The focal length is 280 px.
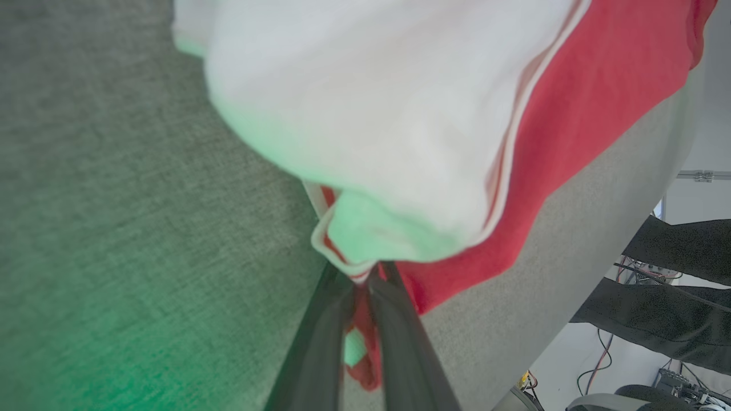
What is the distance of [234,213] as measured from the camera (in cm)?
7.0

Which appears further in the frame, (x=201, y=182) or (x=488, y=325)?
(x=488, y=325)

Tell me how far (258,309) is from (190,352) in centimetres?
1.9

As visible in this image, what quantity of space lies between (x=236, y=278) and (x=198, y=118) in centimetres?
4.0

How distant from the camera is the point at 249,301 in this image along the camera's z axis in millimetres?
77

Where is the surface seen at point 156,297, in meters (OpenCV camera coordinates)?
(-0.049, 0.019, 0.064)

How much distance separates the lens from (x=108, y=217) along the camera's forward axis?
57mm

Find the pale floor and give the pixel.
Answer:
(557, 360)

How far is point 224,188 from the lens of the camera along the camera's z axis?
6.8 cm

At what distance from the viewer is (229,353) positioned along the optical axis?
7.6 centimetres

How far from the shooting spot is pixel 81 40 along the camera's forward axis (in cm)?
5.0

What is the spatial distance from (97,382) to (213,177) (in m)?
0.054

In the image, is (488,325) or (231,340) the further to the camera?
(488,325)

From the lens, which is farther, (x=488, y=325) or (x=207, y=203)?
(x=488, y=325)

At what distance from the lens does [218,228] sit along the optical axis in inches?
2.71

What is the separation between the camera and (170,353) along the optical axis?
0.068 meters

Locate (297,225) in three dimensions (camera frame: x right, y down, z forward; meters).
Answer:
(-0.019, 0.002, 0.080)
